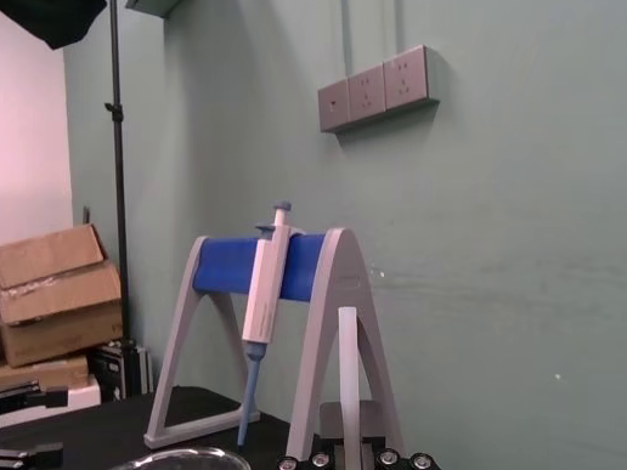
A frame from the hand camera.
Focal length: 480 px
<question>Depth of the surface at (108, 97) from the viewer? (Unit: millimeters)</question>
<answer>Close to 2060 mm.</answer>
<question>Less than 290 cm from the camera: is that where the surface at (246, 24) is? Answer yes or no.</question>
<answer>yes</answer>
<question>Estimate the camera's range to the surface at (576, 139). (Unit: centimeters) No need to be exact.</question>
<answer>About 64 cm from the camera.</answer>
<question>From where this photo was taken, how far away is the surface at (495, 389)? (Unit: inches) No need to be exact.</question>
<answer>That's 29 in.</answer>
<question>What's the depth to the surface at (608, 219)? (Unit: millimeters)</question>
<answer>610 mm, roughly.</answer>
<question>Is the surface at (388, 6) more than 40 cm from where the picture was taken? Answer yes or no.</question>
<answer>yes</answer>
